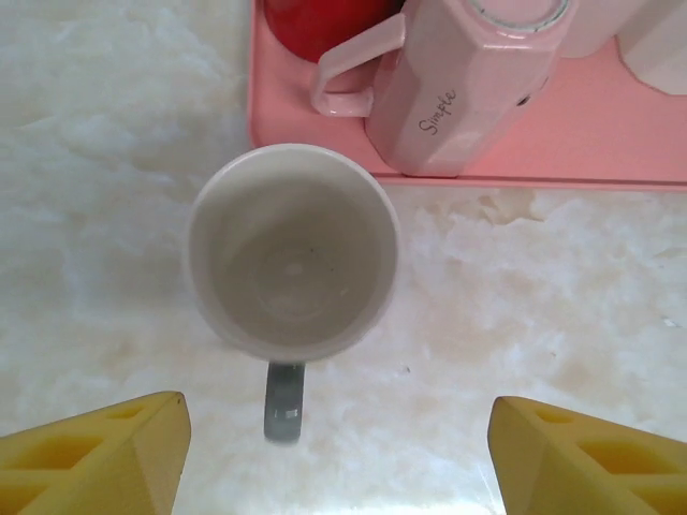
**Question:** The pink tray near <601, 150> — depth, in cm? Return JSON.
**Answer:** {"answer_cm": 28.7}

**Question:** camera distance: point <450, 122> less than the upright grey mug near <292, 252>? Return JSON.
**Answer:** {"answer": true}

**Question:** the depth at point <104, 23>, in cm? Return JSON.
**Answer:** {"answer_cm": 27.1}

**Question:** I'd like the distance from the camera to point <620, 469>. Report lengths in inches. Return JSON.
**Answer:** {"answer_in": 2.8}

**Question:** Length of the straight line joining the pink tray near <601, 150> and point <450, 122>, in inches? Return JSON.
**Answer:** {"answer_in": 5.9}

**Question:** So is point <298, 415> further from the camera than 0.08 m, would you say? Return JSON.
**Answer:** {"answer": true}

